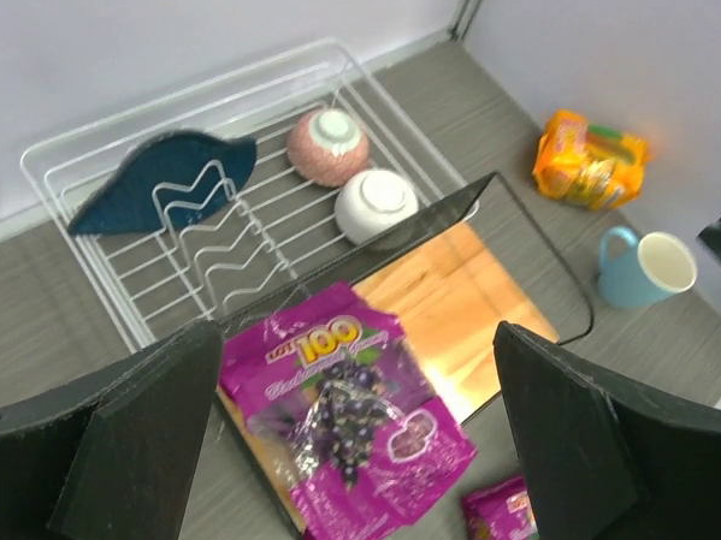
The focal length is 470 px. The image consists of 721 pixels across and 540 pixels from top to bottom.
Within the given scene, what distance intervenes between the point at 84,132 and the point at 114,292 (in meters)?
0.182

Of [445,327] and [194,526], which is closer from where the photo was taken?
[445,327]

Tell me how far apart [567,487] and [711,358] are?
2.476ft

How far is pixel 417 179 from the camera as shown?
27.57 inches

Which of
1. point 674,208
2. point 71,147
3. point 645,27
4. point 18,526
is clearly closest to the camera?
point 18,526

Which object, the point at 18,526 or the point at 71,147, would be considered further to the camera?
the point at 71,147

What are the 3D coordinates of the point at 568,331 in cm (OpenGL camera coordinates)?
(28.8, -8.5, -64.7)

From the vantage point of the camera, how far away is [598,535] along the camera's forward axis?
0.275 ft

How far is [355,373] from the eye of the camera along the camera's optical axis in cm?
31.5

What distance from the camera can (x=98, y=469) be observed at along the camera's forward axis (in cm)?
7.9

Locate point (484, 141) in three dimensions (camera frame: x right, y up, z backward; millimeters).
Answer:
(200, 208, -759)

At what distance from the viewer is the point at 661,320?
68.7cm

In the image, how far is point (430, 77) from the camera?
79.4cm

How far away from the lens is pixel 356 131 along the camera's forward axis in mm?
628

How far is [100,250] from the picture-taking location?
0.561 metres

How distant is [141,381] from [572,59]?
0.834m

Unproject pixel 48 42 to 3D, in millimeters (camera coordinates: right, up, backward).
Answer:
(-291, 213, -442)

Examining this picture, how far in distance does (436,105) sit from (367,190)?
276mm

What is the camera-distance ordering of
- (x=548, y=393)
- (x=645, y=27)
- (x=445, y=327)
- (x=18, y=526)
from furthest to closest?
1. (x=645, y=27)
2. (x=445, y=327)
3. (x=548, y=393)
4. (x=18, y=526)

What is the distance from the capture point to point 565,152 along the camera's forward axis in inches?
26.89

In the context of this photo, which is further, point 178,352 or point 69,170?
point 69,170

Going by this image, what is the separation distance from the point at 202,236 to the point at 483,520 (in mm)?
452

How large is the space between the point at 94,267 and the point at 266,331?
10.31 inches
